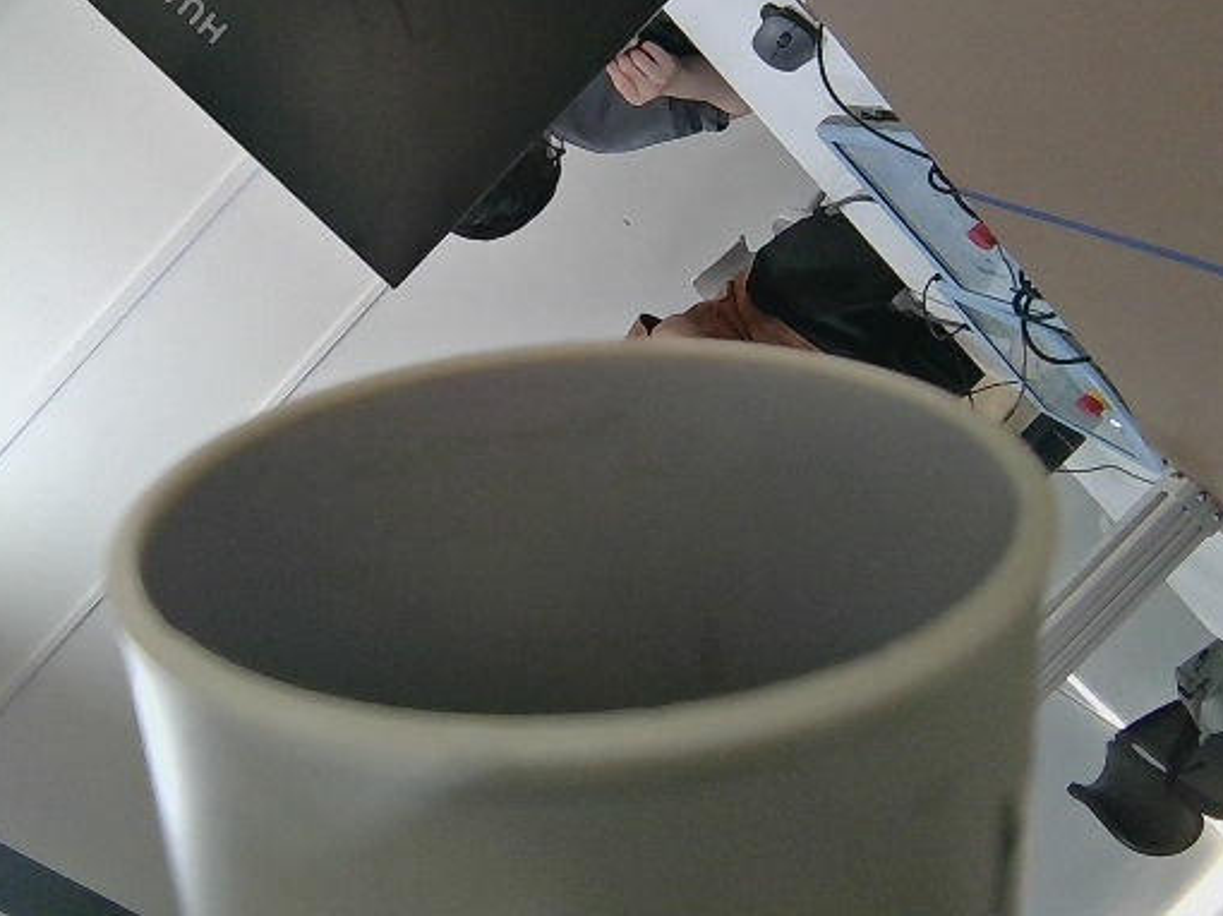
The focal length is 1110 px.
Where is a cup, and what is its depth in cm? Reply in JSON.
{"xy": [591, 629], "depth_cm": 14.2}
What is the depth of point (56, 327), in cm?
252.3
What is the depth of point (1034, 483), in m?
0.101
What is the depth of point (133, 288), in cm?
253.6
